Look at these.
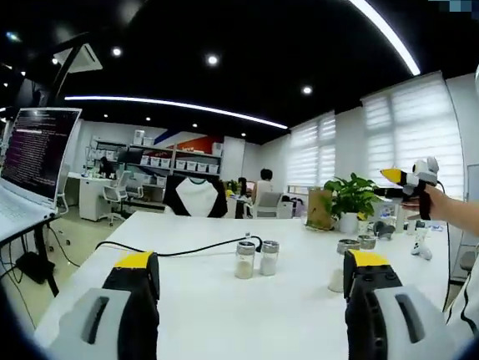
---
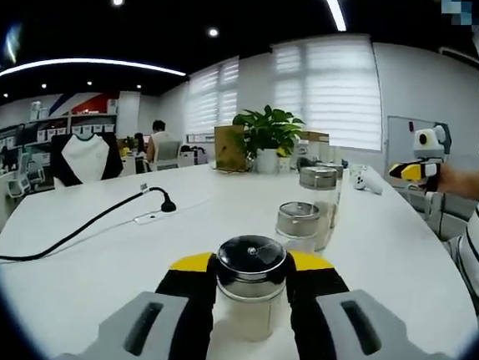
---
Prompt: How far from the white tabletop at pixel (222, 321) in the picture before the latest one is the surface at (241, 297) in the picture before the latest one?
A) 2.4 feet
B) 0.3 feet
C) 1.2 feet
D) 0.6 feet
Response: B) 0.3 feet

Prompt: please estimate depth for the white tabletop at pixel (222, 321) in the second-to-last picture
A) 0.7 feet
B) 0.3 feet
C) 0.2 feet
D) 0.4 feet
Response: A) 0.7 feet

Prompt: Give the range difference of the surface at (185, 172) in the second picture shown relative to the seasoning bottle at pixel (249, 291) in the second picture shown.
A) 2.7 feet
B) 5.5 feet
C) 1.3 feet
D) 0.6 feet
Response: A) 2.7 feet

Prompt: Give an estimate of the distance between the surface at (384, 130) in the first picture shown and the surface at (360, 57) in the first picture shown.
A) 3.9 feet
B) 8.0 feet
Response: A) 3.9 feet

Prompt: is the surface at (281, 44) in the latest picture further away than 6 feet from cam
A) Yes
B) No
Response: A) Yes

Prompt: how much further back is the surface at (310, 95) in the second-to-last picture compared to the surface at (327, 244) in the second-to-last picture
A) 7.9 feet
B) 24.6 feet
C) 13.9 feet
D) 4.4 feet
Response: A) 7.9 feet

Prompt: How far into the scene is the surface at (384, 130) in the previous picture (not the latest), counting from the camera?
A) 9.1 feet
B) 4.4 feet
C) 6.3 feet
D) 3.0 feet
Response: C) 6.3 feet

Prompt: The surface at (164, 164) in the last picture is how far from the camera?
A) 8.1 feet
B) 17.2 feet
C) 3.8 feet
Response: A) 8.1 feet

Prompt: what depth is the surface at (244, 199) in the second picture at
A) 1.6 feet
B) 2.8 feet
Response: A) 1.6 feet

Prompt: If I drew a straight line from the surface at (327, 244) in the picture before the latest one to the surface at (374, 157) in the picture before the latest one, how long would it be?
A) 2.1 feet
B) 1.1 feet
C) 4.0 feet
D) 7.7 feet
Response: D) 7.7 feet

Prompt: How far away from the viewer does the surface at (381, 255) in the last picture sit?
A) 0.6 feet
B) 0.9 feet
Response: A) 0.6 feet

